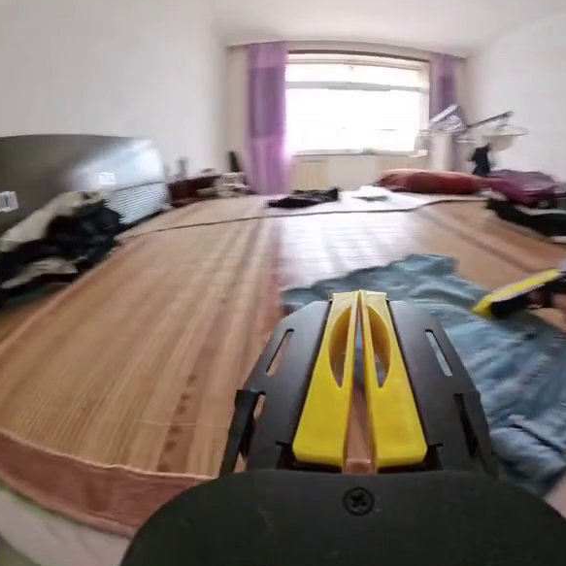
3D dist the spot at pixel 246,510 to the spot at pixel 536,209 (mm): 1540
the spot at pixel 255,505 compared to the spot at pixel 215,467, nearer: spot at pixel 255,505
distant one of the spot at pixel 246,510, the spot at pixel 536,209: spot at pixel 536,209
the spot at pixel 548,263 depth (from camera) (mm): 698
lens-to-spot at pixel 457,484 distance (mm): 40
